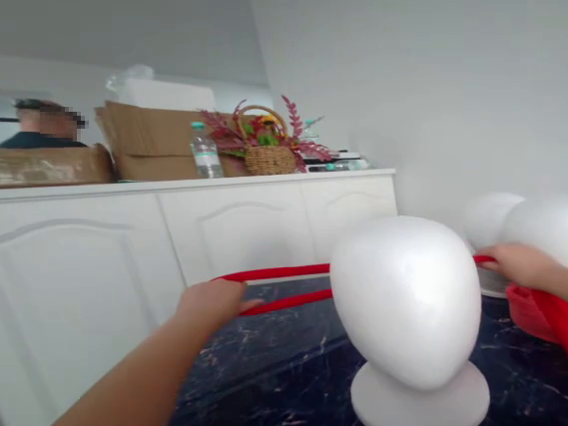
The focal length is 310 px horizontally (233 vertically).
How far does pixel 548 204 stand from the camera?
1.291 feet

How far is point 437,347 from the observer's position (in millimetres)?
235

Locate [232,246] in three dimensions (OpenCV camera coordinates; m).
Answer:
(-0.140, 0.133, 1.015)

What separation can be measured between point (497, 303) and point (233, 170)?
2.956 feet

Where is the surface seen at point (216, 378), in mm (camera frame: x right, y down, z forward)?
(-97, 329, 510)

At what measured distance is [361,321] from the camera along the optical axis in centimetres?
27.9

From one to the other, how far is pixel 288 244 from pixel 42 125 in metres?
1.661

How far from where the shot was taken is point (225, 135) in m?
1.095

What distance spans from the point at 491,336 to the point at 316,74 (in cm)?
157.9

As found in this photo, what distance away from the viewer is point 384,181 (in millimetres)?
1174

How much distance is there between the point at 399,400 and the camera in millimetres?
309

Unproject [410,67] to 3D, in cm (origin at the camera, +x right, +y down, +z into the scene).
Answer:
(44.8, -70.0, 108.4)

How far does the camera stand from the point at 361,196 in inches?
44.24

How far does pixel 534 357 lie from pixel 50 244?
3.371 ft

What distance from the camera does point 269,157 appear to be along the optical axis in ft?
3.356

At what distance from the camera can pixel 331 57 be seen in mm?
1437

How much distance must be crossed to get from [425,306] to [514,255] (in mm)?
183

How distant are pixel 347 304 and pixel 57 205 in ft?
2.685
